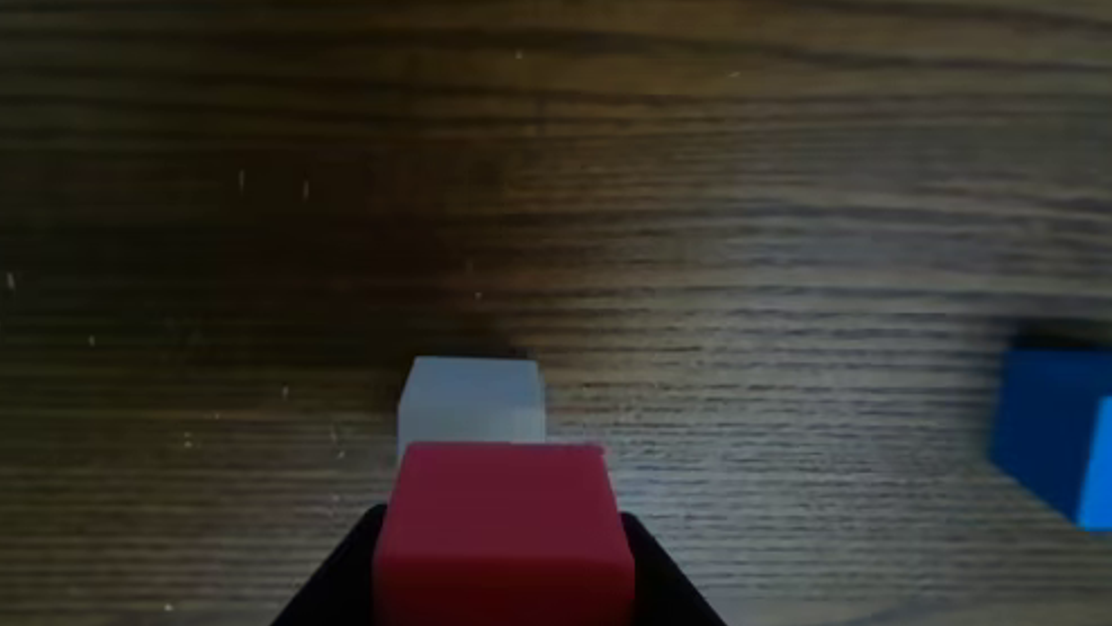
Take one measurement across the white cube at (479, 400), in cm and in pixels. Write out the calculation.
True size ~ 2.7 cm
Opposite edges: (400, 407), (544, 395)
Apparent size = sqrt((544 - 400)**2 + (407 - 395)**2) = 144 px
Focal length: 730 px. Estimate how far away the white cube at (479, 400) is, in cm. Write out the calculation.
Depth = focal length * true size / apparent size = 730 * 2.7 / 144 = 13.7 cm
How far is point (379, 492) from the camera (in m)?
0.16
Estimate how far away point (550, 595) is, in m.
0.07
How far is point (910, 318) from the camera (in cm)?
15.1
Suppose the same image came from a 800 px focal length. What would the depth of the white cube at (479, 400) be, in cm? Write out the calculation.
Depth = focal length * true size / apparent size = 800 * 2.7 / 144 = 15.0 cm
